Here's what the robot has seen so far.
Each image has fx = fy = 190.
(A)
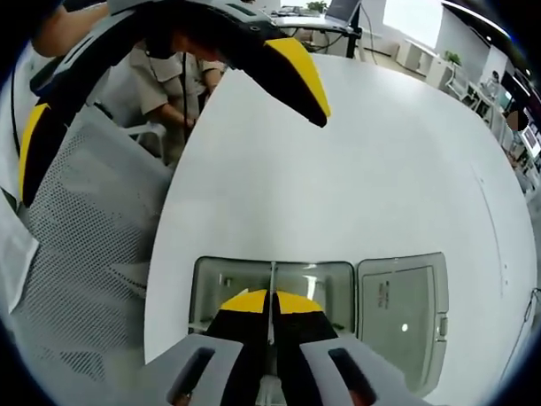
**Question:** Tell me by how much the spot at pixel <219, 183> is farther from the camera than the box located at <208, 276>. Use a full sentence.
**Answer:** In this image, the spot at pixel <219, 183> is behind the box located at <208, 276> by roughly 3.3 inches.

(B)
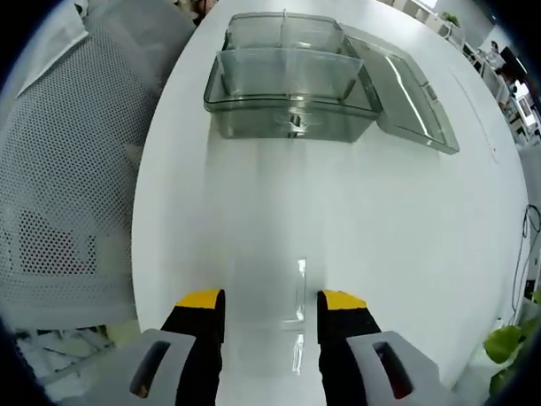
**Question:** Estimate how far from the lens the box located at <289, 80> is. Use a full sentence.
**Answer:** The camera's distance to the box located at <289, 80> comes out to 5.2 inches.

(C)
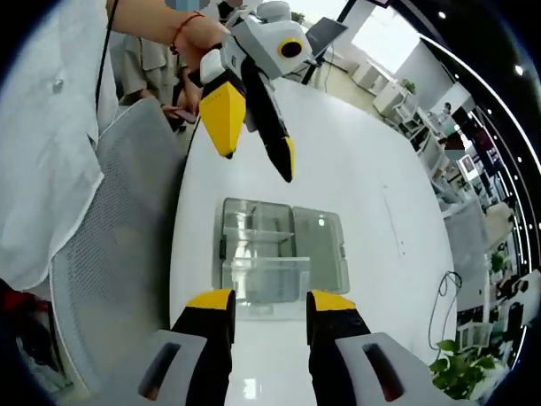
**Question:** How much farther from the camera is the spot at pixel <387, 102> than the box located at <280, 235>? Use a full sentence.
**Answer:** Measured from the camera, the spot at pixel <387, 102> sits behind the box located at <280, 235> by 96.9 inches.

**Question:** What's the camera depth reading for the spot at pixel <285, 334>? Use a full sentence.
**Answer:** The estimated depth of the spot at pixel <285, 334> from the camera is 10.2 inches.

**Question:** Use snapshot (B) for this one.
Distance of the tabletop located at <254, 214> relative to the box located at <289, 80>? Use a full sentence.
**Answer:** The actual distance between the box located at <289, 80> and the tabletop located at <254, 214> is close to 4.4 inches.

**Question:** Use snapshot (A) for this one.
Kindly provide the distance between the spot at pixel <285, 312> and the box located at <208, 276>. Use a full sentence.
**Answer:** A straight line from the spot at pixel <285, 312> to the box located at <208, 276> would be 2.8 inches long.

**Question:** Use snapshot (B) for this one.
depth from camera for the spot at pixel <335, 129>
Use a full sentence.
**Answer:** Relative to the camera, the spot at pixel <335, 129> sits at a depth of 4.7 inches.

